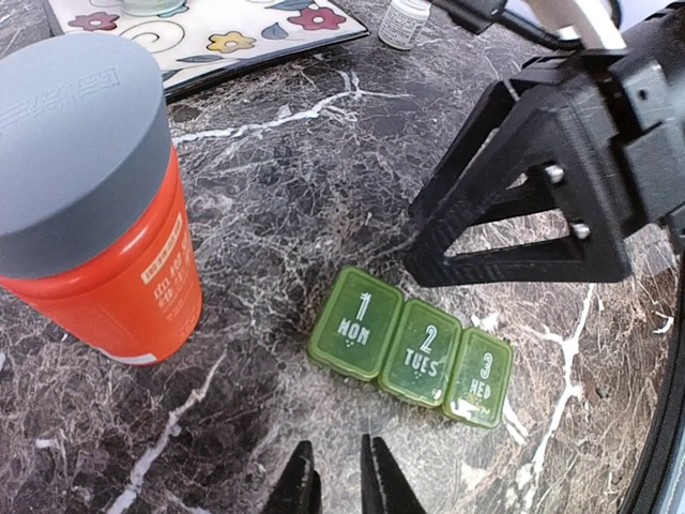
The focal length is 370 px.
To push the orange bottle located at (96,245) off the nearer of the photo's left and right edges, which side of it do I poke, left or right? right
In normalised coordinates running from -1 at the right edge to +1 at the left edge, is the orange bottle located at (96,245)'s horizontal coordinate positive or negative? positive
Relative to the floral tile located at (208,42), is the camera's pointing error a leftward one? no
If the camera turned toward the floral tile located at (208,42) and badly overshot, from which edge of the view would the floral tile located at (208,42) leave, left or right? right
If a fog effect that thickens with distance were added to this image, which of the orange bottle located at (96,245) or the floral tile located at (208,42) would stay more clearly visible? the orange bottle
